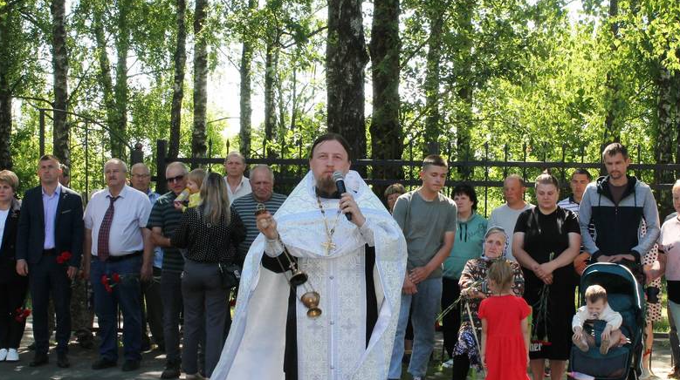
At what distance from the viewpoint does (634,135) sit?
31.6 m

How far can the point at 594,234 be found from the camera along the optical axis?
8.75 metres

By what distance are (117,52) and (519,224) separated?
26.9 m

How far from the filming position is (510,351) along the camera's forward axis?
7.11 m

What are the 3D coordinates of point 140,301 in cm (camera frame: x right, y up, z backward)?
(-206, -116, -1025)

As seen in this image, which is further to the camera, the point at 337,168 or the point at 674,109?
the point at 674,109

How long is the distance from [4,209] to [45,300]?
108 centimetres

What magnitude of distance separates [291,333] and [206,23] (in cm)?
1580

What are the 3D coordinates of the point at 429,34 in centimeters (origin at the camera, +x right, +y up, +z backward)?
(135, 237, -1504)

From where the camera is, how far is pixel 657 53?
1678 cm

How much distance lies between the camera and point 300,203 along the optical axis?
18.8ft

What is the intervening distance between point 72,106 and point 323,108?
1728cm

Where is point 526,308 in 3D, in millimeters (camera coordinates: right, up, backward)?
(1397, -891, -7348)

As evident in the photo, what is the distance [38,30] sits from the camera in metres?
30.5

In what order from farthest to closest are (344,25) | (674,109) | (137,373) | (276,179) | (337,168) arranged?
(674,109) > (344,25) > (276,179) > (137,373) > (337,168)

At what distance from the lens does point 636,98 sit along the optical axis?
89.4 feet

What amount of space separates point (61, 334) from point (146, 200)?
154 centimetres

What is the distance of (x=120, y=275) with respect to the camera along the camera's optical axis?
9753 mm

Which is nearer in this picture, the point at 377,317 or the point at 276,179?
the point at 377,317

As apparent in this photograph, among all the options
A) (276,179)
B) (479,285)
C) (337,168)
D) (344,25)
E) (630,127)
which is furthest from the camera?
(630,127)

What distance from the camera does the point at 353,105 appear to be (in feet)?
45.1

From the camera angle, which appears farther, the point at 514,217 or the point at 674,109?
the point at 674,109

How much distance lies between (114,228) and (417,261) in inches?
126
